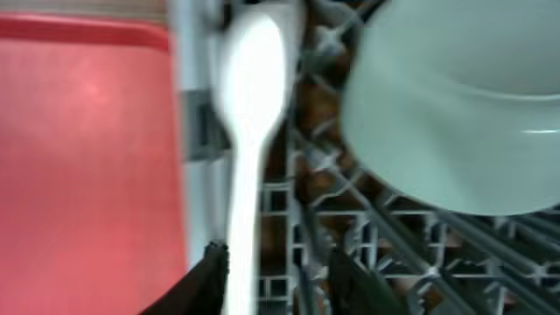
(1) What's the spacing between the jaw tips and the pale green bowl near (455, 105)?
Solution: Around 9.2 cm to the pale green bowl near (455, 105).
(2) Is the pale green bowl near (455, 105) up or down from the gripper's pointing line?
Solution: For pointing at the pale green bowl near (455, 105), the required vertical shift in the gripper's frame is up.
